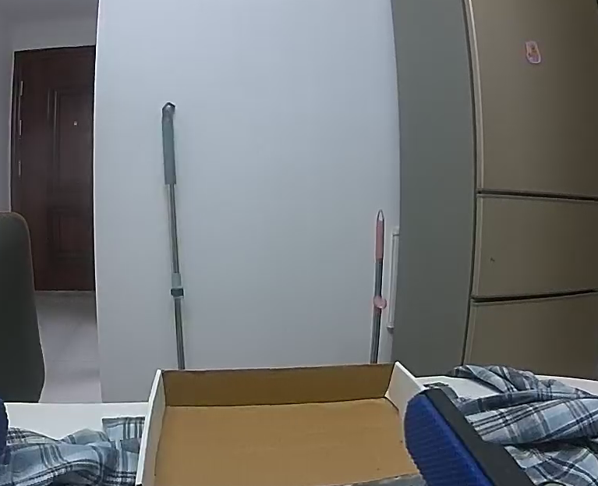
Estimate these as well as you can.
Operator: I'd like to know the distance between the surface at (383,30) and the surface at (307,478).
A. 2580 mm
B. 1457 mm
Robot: B.
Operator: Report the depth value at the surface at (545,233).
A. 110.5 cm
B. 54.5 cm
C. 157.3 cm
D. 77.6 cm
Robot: A.
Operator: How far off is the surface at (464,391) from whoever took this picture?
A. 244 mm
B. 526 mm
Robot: B.
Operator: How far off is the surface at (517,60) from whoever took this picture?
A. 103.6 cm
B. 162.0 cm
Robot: A.
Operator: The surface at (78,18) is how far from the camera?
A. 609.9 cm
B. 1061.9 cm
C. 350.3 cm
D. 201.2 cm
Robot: C.
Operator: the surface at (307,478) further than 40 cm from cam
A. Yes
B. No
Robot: B.
